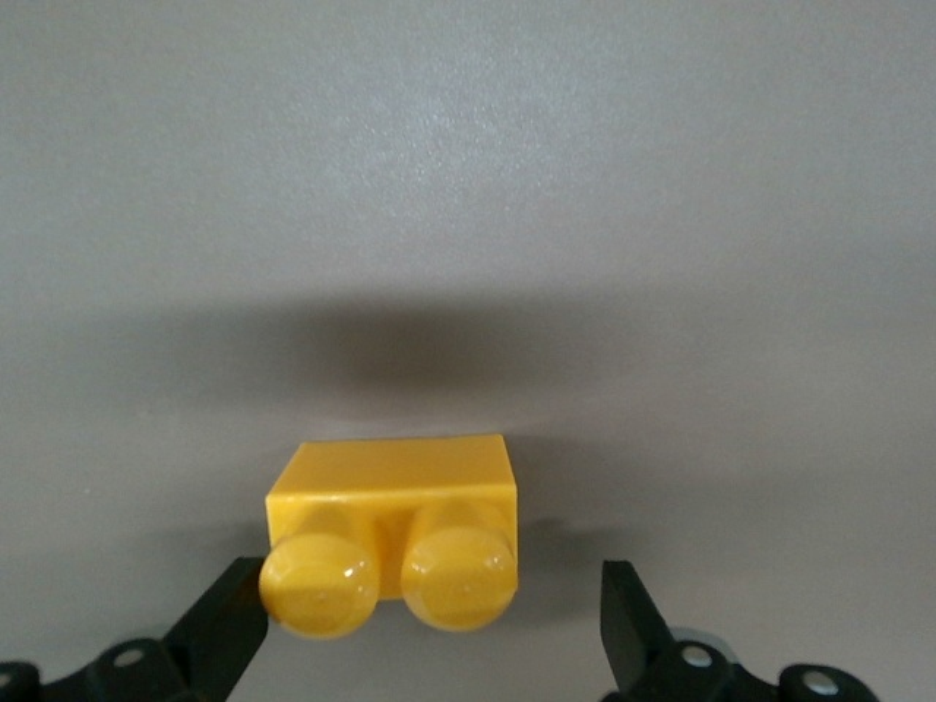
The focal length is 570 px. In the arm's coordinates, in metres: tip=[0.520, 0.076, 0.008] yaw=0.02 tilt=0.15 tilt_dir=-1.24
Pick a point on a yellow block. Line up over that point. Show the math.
Yellow block: pixel (388, 518)
Going straight down, the gripper lands at: (437, 541)
Offset right in the image ≈ -0.011 m
Offset up in the image ≈ 0.027 m
Image right, in the arm's axes = (cos(yaw), sin(yaw)) = (cos(0.02), sin(0.02)) = (1.000, 0.020)
Image up, in the arm's axes = (-sin(yaw), cos(yaw)) = (-0.020, 1.000)
Move = offset right × image right + offset up × image up = -0.011 × (1.000, 0.020) + 0.027 × (-0.020, 1.000) = (-0.012, 0.027) m
New position = tip + move = (0.520, 0.076) + (-0.012, 0.027) = (0.508, 0.103) m
Length of the move = √((-0.012)² + 0.027²) = 0.030 m
Lined up to begin with (within 0.02 m)? 0.030 ≥ 0.02, so no
